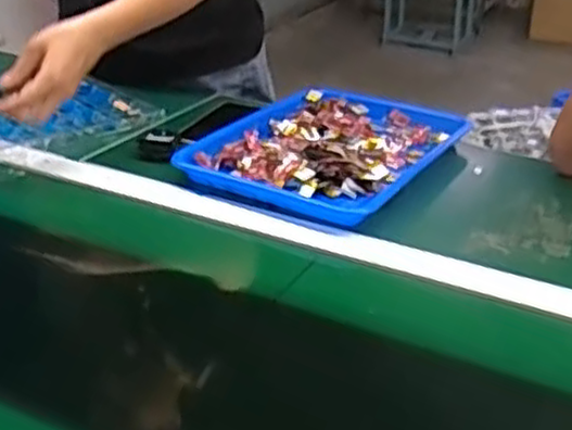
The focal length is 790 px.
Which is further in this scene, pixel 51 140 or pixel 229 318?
pixel 229 318

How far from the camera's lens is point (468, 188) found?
36.28 inches

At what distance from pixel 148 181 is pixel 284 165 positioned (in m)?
0.150

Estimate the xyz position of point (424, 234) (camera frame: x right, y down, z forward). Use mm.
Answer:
(159, 22, 895)

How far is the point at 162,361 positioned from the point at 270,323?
0.207m

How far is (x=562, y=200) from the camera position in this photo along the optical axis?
0.829 metres

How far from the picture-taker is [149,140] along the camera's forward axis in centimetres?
91.5

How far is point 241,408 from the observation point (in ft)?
4.501

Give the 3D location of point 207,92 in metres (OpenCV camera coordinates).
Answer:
(-0.109, -0.170, 1.100)

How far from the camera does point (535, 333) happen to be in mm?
865

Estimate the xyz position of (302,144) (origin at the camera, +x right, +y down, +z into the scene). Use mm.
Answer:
(19, -79, 893)

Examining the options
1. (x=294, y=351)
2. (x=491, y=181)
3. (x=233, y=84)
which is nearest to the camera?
(x=491, y=181)

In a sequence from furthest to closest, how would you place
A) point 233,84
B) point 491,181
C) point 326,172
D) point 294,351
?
point 294,351 → point 233,84 → point 491,181 → point 326,172

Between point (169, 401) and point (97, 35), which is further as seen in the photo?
point (169, 401)

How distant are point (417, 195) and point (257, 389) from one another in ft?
1.896

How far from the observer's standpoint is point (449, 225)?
90.1 centimetres

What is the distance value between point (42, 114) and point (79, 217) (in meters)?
0.464

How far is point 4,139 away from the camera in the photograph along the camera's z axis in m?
0.936

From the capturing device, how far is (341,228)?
77.9cm

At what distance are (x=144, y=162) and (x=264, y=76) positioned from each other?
0.318 meters

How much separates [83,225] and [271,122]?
0.485 m

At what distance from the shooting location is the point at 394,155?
90.1cm

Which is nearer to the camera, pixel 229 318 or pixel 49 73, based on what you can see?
pixel 49 73
